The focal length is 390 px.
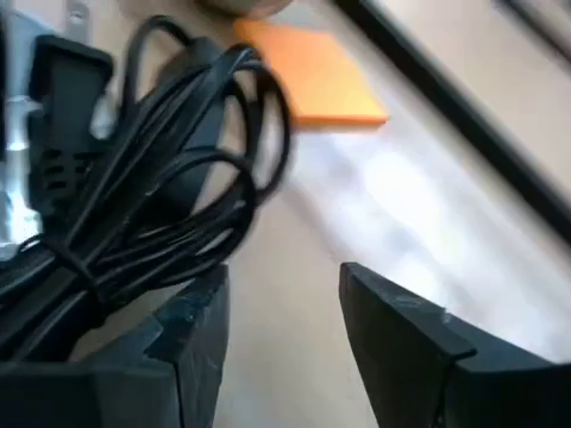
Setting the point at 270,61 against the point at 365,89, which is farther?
the point at 365,89

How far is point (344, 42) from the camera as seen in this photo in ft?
0.901

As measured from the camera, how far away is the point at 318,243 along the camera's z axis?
153 mm

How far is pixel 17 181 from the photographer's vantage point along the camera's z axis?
0.093 meters

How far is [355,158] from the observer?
0.657 ft

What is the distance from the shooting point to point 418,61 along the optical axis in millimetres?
302

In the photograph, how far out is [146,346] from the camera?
0.059m

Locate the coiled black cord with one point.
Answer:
(127, 214)

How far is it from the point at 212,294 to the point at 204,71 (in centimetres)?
6.2

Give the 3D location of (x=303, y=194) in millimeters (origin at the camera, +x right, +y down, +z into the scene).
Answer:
(7, -8, 165)

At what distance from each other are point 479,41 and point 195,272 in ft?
1.802

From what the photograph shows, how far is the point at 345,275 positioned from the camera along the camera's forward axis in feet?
0.322

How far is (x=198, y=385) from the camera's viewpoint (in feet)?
0.210

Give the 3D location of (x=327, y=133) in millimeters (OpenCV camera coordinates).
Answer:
(21, -41, 199)

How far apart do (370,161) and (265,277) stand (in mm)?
104

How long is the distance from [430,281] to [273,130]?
3.82 inches

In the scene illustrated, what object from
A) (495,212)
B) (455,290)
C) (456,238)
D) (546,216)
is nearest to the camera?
(455,290)

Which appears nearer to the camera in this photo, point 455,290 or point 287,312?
point 287,312
